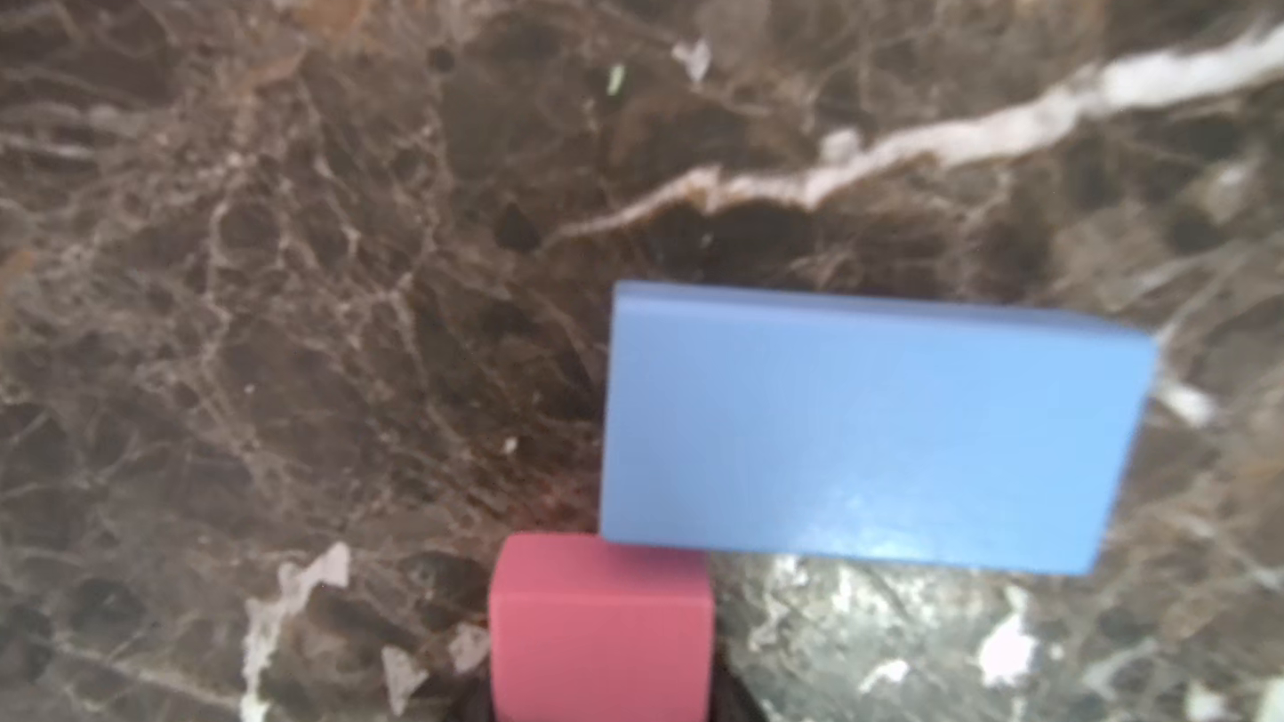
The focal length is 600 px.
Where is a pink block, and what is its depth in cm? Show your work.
Location: (599, 611)
Endpoints: (497, 719), (706, 719)
Size in pixels = 706 − 497 = 209 px
True size ≈ 2.8 cm
Depth = focal length × true size / size in pixels = 600 × 2.8 / 209 = 8.0 cm
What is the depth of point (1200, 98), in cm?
7.2
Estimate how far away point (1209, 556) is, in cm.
8.7
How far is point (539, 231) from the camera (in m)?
0.078
